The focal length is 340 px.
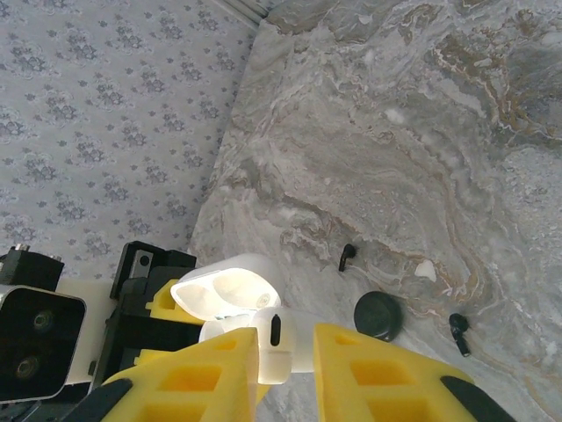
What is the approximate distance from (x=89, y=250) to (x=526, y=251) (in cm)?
70.5

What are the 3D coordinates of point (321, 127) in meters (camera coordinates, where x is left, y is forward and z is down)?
(-0.056, 0.488, -0.119)

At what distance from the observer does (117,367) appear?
0.547 ft

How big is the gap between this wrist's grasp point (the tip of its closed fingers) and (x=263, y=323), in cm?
1.1

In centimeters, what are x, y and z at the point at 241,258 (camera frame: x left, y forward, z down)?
(1.4, 11.5, 1.6)

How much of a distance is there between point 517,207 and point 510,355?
0.11 metres

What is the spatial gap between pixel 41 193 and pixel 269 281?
665mm

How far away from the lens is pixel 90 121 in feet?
2.10

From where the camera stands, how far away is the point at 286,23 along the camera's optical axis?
2.142 ft

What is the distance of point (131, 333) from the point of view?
0.17m

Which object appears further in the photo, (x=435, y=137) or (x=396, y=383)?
(x=435, y=137)

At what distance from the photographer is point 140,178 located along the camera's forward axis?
0.71 meters

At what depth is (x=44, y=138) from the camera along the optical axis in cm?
60.3

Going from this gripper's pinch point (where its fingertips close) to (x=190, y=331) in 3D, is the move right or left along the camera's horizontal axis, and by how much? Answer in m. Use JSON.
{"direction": "left", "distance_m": 0.049}

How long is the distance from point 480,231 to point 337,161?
202mm

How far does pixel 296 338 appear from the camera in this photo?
0.10 metres

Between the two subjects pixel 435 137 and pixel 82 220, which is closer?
pixel 435 137

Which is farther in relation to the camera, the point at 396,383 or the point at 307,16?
the point at 307,16

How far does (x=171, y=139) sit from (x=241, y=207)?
25.4cm

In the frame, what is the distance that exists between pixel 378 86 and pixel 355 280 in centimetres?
23.8

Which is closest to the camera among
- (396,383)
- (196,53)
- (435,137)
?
(396,383)

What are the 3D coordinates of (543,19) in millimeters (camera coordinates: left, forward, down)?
(-224, 291, -164)

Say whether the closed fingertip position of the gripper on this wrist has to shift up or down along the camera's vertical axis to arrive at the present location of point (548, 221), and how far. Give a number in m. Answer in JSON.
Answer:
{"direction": "up", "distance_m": 0.028}

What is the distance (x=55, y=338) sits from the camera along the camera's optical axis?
14.6 centimetres

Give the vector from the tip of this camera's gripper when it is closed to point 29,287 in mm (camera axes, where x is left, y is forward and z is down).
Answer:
(101, 41, -5)

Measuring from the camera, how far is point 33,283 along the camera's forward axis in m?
0.15

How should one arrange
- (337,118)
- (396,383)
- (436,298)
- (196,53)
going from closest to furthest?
1. (396,383)
2. (436,298)
3. (337,118)
4. (196,53)
